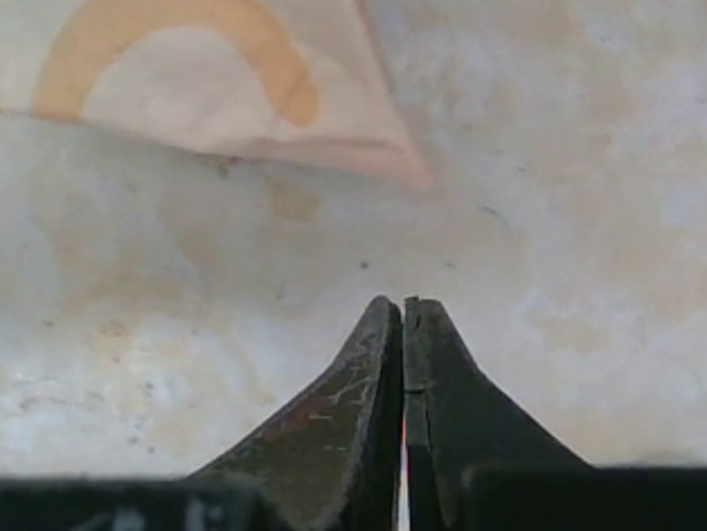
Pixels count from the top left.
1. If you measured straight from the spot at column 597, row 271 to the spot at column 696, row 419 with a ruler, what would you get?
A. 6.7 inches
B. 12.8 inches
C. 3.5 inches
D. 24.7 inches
C. 3.5 inches
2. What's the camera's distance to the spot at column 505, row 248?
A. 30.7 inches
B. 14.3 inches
B. 14.3 inches
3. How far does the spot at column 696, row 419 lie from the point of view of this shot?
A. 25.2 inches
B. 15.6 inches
B. 15.6 inches
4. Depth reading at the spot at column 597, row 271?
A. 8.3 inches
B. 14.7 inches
B. 14.7 inches
